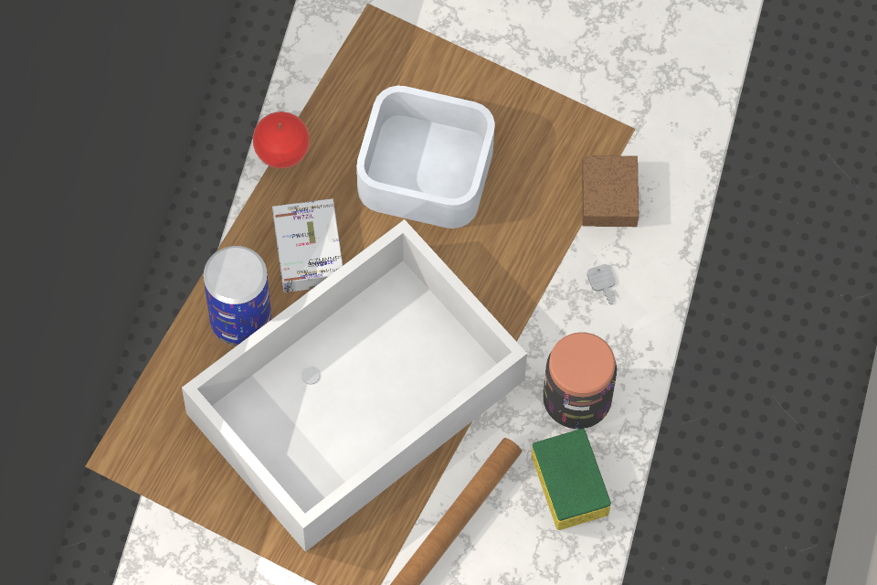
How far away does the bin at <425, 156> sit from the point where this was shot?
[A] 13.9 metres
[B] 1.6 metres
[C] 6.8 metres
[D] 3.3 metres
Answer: D
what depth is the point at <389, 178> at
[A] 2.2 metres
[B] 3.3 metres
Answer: B
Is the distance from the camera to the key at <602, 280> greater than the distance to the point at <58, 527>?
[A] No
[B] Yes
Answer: A
